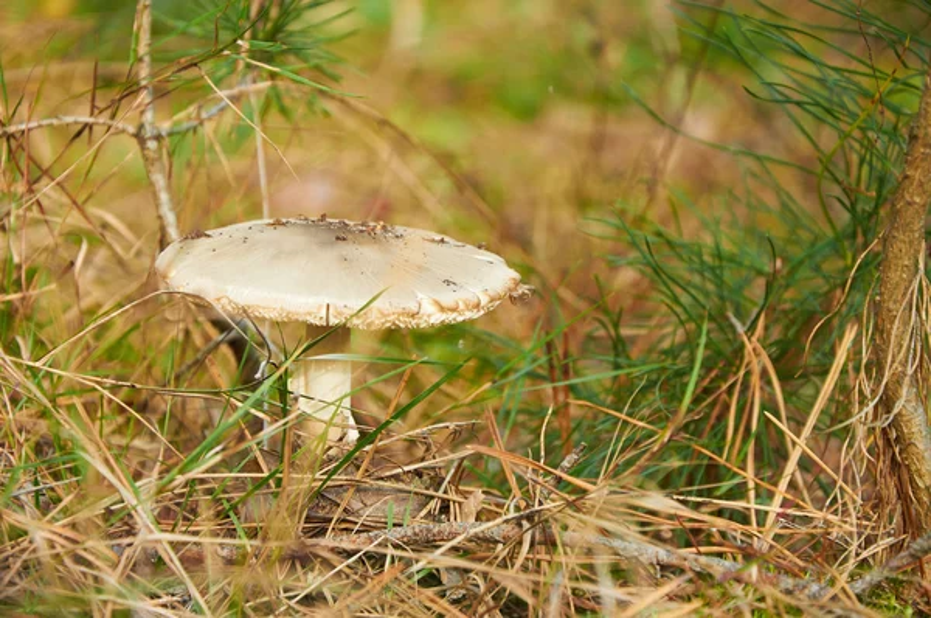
Query: Depth to the mushroom stem, please. [mm] Digits only.
Result: 379
Query: What is the true 3D distance from the mushroom stem @ (325, 387) to the point at (920, 399), in mm? Digits only.
Result: 171
Query: Report the depth value at the mushroom cap @ (339, 274). [mm] Digits only.
Result: 335
Query: Give the 3D distance separating the mushroom cap @ (339, 274) and the point at (228, 281). [mm] Digits only.
Result: 29
